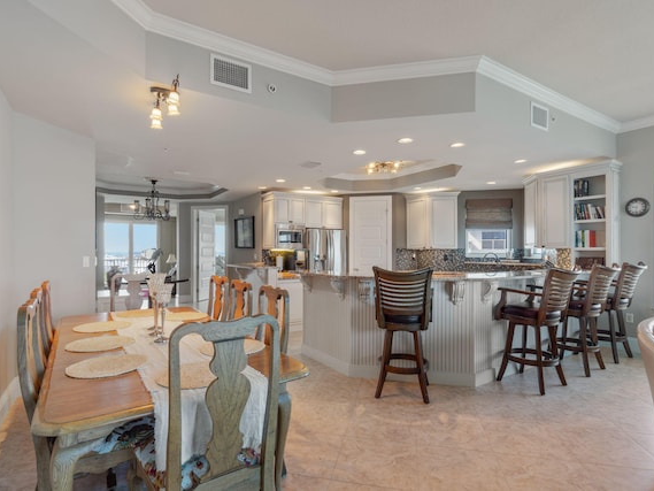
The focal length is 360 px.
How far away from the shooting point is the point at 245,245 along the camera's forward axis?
735 centimetres

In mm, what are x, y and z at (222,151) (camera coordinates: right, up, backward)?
(-1159, 1043, -4033)

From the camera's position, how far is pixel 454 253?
22.2ft

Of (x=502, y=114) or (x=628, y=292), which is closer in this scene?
(x=502, y=114)

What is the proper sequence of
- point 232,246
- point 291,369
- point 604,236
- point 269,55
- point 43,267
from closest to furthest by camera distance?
point 291,369 → point 269,55 → point 43,267 → point 604,236 → point 232,246

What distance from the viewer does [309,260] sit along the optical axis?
6619mm

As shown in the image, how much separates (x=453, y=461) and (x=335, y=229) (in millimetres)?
5033

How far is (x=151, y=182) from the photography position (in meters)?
6.95

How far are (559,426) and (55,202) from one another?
4503mm

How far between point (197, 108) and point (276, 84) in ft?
2.09

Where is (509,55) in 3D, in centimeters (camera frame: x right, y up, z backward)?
(140, 146, -279)

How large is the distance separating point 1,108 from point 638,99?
5.72m

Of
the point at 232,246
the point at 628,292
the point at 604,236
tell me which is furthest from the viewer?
the point at 232,246

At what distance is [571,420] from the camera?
2636 mm

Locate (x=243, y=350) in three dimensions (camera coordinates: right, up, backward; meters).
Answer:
(-0.29, -0.37, -1.28)

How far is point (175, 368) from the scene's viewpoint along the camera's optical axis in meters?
1.17

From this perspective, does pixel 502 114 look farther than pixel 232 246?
No

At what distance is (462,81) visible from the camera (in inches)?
112

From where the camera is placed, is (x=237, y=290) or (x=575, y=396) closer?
(x=237, y=290)

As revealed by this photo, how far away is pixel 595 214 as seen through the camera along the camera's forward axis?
4711 mm

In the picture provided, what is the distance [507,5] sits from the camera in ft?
7.22

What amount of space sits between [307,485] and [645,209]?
193 inches

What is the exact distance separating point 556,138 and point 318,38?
2713mm
